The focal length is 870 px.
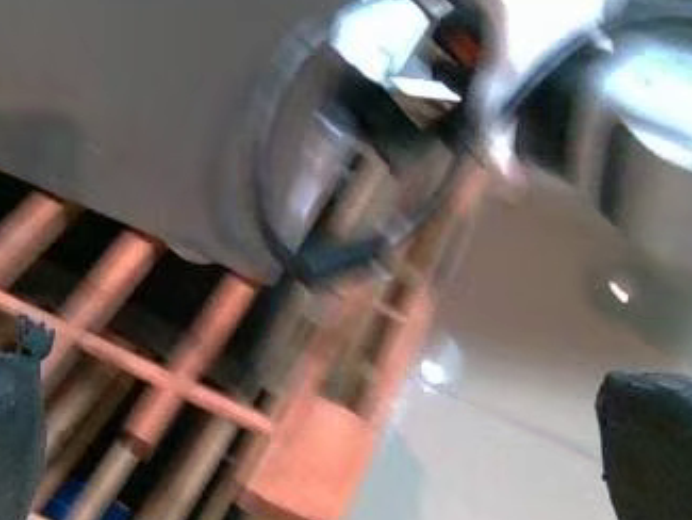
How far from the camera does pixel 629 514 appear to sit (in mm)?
98

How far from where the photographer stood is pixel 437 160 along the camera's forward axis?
1.121ft

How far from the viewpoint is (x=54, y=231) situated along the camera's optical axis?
384 mm

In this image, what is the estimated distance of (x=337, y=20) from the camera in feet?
0.955

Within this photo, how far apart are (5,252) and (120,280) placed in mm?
50

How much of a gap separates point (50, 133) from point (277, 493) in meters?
0.186

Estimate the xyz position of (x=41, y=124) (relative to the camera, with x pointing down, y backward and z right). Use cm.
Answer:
(-5.9, -37.2, -13.4)

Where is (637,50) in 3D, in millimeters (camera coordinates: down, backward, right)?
(-68, -300, 94)

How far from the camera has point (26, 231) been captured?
1.203 ft

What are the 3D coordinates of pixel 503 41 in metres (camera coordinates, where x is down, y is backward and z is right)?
(-0.070, -0.292, 0.050)

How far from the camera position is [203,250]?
389 mm

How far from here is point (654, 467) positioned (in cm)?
9.3

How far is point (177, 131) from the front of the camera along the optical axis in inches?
13.65

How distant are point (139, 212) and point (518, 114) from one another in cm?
17.2

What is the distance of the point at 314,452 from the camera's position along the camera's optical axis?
31.9 centimetres

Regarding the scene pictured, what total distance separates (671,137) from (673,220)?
1.07 inches
